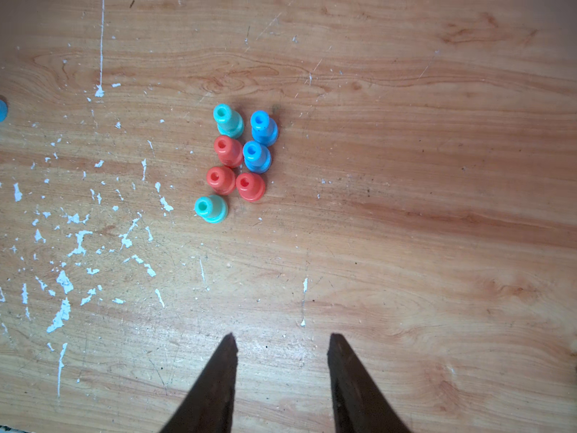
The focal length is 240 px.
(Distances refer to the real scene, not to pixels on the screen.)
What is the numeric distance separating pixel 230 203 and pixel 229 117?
78 millimetres

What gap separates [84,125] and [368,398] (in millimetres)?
346

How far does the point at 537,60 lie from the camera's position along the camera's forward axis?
233 millimetres

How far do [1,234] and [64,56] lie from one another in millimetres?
199

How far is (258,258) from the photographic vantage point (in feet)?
0.795

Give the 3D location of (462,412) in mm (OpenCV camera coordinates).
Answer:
(155, 163, 223)

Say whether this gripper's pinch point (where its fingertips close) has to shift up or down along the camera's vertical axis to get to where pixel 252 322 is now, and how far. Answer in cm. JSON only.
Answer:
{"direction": "down", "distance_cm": 4.8}

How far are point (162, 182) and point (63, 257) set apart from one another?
0.132m

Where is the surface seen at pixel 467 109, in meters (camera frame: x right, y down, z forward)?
(0.173, -0.096, 0.235)

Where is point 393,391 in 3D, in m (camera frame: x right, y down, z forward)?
(0.097, 0.150, 0.228)

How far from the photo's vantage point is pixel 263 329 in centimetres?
23.9

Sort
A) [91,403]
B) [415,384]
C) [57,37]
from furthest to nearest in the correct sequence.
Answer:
1. [57,37]
2. [91,403]
3. [415,384]

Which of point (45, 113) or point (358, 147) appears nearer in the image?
point (358, 147)

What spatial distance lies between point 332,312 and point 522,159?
22.3 centimetres

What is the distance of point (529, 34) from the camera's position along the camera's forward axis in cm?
23.5

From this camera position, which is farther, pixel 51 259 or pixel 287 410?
pixel 51 259

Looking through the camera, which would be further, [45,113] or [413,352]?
[45,113]

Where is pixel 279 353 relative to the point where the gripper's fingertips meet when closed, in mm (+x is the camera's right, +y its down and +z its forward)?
(-8, 74, 140)

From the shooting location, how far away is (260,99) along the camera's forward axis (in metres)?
0.250

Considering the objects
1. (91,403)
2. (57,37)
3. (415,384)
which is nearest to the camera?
(415,384)

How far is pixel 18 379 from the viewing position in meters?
0.254

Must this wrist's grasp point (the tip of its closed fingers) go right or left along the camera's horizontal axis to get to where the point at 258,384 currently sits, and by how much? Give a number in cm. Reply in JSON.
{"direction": "left", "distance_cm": 2.8}

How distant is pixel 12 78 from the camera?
273 mm

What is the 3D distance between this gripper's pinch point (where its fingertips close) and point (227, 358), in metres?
0.025

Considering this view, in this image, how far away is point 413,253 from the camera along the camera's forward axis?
0.233m

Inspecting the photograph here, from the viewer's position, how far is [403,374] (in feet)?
0.749

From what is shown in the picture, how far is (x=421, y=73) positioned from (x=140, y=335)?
375 mm
